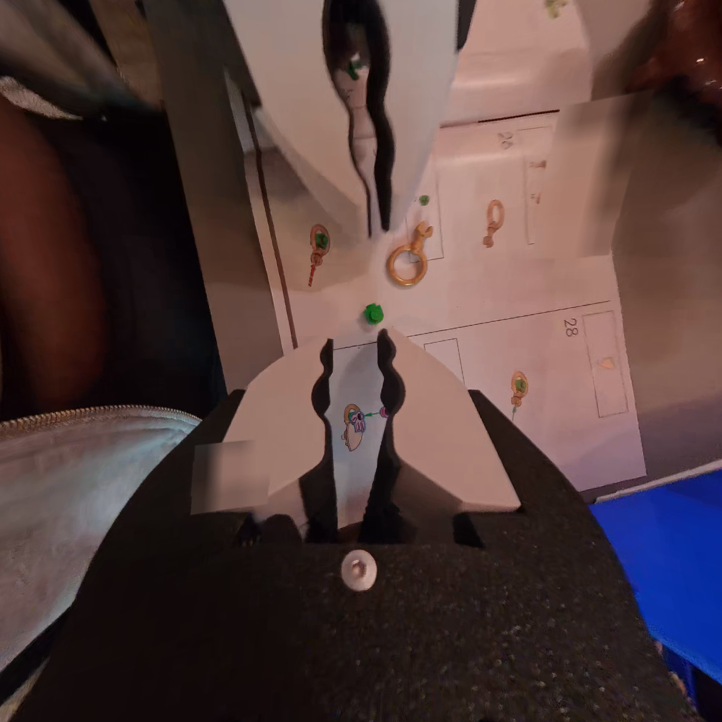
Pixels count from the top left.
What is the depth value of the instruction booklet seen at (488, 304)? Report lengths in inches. Roughly 6.1 in from the viewpoint.
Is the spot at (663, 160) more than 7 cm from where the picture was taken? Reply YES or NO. YES
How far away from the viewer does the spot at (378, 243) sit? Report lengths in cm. About 14.9 cm from the camera.
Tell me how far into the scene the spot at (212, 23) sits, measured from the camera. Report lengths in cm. 7.5 cm or so.
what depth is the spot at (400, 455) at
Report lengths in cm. I'd estimate 7.3 cm.
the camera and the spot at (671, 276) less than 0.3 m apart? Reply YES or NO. YES
